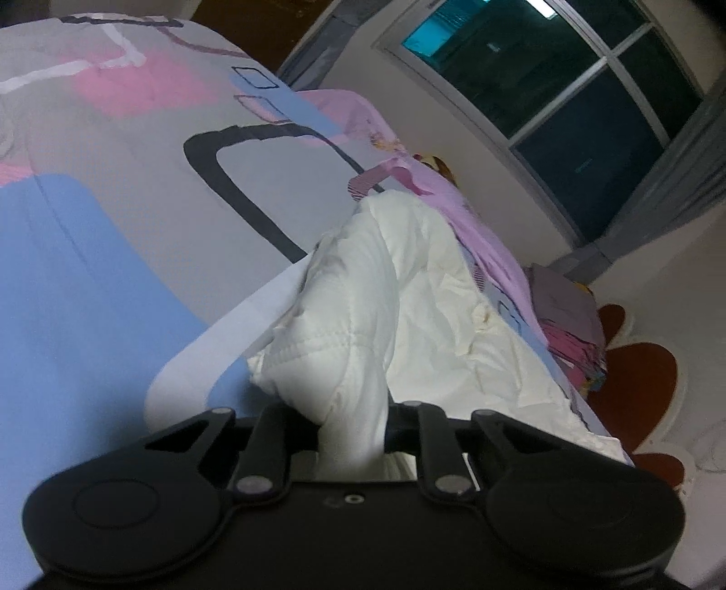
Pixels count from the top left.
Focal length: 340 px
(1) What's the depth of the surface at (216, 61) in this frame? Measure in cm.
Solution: around 36.3 centimeters
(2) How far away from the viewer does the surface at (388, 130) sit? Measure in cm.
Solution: around 98.7 centimeters
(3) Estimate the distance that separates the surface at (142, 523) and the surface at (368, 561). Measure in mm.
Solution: around 39 millimeters
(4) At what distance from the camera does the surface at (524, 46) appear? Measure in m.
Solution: around 1.191 meters
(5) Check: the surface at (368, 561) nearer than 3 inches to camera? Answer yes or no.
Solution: yes
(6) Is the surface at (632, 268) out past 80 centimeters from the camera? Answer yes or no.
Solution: yes
